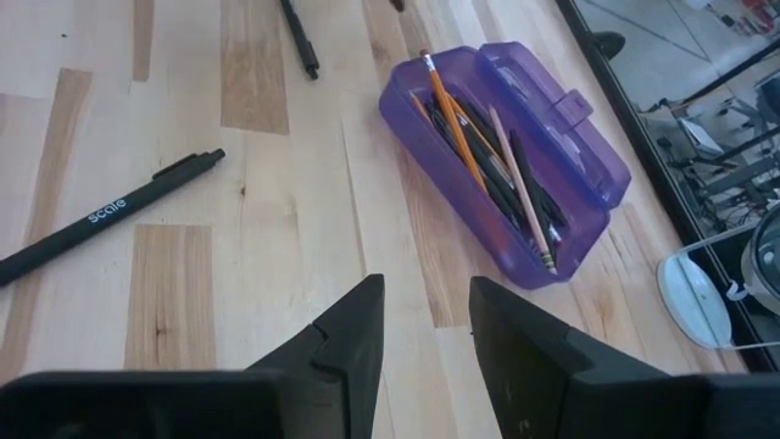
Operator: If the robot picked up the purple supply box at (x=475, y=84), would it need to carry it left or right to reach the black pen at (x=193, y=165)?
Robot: Left.
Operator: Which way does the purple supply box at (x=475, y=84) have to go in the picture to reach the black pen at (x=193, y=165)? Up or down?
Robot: Down.
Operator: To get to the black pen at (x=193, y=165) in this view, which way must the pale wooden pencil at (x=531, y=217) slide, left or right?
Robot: Left.
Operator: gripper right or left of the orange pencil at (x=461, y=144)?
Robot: Left.
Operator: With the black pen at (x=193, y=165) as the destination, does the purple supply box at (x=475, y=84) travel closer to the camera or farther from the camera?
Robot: Closer.
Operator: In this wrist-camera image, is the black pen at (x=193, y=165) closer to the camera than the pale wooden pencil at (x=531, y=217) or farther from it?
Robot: Closer.
